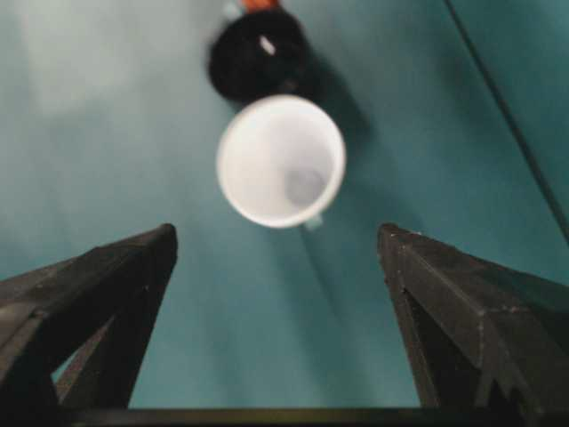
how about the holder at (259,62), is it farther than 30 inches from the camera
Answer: No
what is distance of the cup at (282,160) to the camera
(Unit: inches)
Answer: 15.8 inches
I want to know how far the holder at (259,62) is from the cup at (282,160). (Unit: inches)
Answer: 3.1 inches
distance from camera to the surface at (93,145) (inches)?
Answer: 17.9 inches
